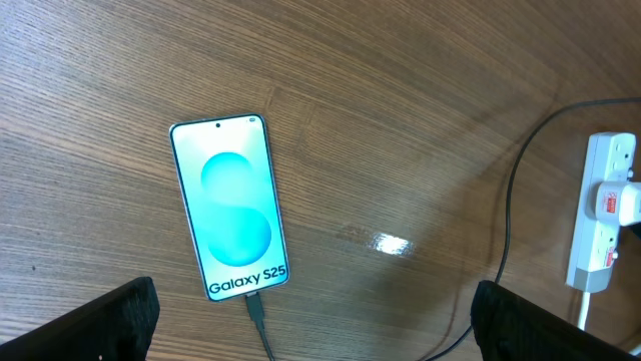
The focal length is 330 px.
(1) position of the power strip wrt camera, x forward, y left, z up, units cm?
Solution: 38.0, -34.4, 4.2
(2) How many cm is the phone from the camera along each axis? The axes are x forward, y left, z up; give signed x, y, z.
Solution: 24.7, 7.5, 2.7
